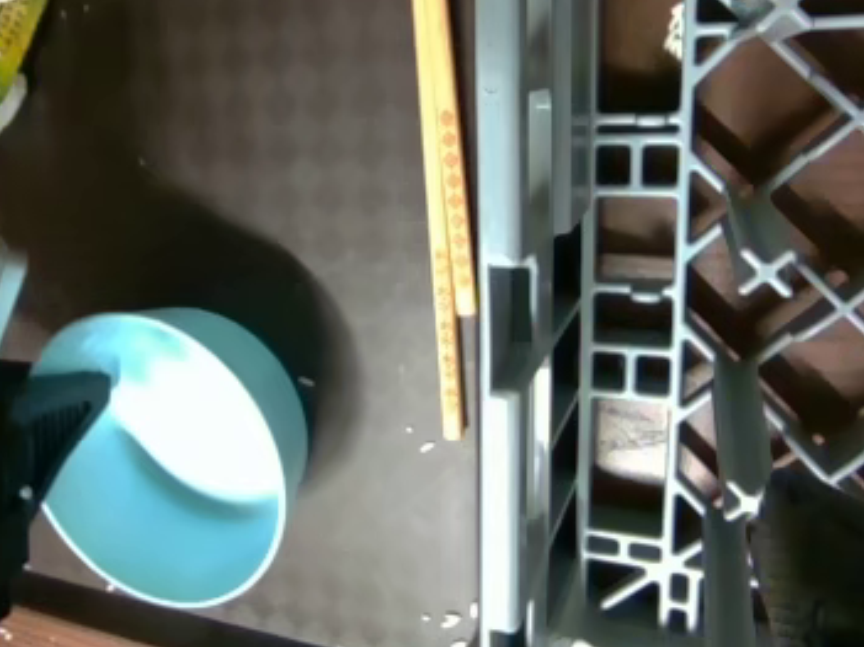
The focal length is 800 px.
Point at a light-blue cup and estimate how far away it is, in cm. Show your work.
Position in the image: (168, 500)
Endpoints: (161, 310), (188, 606)
Apparent size = √((188 - 161)² + (606 - 310)²) = 297 px
Physical size ≈ 12.2 cm
Depth = focal length × physical size / apparent size = 800 × 12.2 / 297 = 32.9 cm
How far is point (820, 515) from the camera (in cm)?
8.3
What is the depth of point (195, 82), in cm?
30.8
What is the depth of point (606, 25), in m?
0.24
